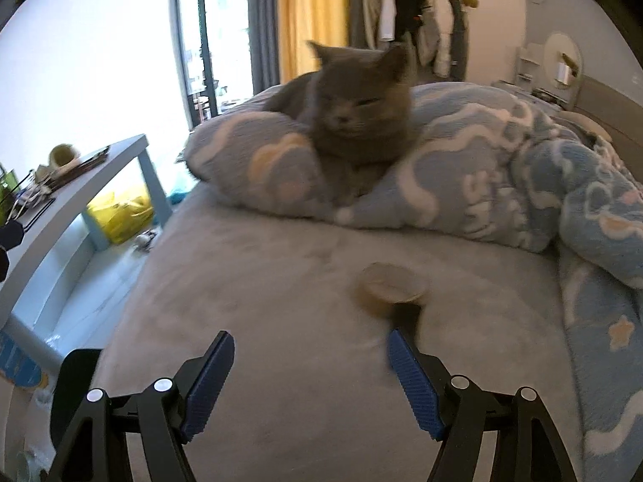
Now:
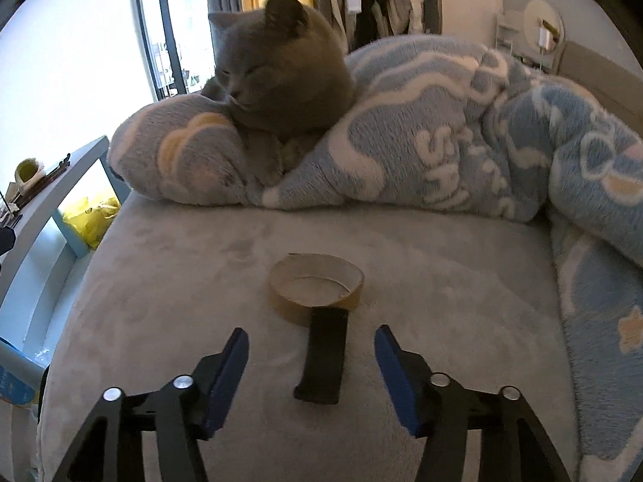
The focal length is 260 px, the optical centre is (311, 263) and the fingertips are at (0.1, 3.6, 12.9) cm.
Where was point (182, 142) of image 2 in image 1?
[275, 156]
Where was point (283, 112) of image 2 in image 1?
[361, 144]
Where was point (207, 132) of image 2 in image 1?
[297, 151]
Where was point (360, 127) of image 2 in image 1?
[422, 166]
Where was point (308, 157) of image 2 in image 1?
[379, 186]
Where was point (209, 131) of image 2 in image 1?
[299, 150]
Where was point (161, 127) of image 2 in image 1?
[253, 139]
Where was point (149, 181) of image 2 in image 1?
[237, 186]
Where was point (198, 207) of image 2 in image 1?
[272, 216]
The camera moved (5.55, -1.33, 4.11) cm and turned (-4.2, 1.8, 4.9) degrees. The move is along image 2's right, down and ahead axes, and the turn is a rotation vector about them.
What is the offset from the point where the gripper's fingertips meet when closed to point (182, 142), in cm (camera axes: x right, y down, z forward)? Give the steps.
Match in image 1: (275, 156)
Lens distortion: too large to triangulate
Depth ≈ 17.9 cm
Right of the camera ≈ -10.6 cm
Down from the camera ≈ -10.0 cm
Offset = (right, down, depth) - fingertips = (-10.6, -10.0, 17.9) - (0.1, 3.6, 12.9) = (-10.7, -13.6, 5.0) cm
Between the fingers? no
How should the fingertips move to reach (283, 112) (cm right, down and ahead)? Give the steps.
Match in image 1: (361, 144)
Lens distortion: too large to triangulate
Depth ≈ 19.2 cm
Right of the camera ≈ -2.3 cm
Down from the camera ≈ -12.8 cm
Offset = (right, down, depth) - fingertips = (-2.3, -12.8, 19.2) - (0.1, 3.6, 12.9) = (-2.4, -16.4, 6.3) cm
Between the fingers? no
